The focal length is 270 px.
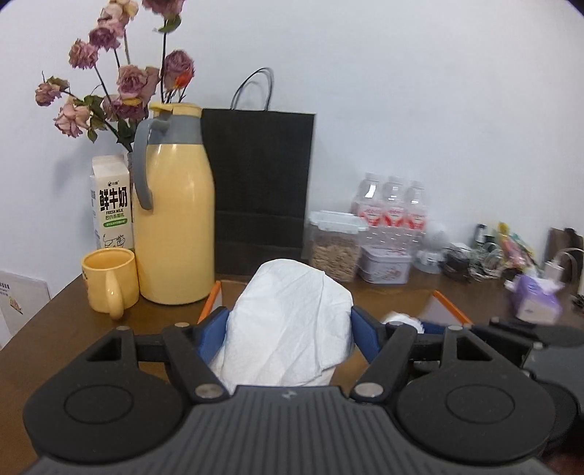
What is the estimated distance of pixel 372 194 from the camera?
618 mm

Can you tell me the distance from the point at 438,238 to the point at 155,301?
2.125 ft

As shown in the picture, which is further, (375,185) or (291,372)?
(375,185)

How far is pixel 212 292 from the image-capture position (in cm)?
32.0

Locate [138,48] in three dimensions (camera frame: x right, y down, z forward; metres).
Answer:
(-0.379, -0.487, 0.466)

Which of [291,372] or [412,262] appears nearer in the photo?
[291,372]

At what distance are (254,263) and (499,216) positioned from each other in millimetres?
765

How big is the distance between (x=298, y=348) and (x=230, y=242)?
428mm

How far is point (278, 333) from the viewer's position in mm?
132

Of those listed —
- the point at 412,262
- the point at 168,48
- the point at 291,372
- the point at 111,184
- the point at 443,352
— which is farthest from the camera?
the point at 412,262

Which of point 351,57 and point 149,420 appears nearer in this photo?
point 149,420

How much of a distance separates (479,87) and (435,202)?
1.298 ft

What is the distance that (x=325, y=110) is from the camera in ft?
1.864

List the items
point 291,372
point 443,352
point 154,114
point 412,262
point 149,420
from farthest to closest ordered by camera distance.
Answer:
point 412,262 → point 154,114 → point 291,372 → point 443,352 → point 149,420

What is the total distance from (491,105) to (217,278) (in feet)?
2.939

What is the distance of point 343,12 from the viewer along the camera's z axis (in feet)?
1.583

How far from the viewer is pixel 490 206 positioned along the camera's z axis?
67.3 cm

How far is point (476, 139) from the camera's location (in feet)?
1.994

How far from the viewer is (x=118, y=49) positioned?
45.5cm

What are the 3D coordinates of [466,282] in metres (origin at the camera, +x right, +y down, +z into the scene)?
(0.459, 0.099, 0.600)

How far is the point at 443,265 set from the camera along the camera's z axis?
2.182ft

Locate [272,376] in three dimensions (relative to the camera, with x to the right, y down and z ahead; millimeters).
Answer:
(-8, 61, 116)

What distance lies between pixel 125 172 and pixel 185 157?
0.173 meters
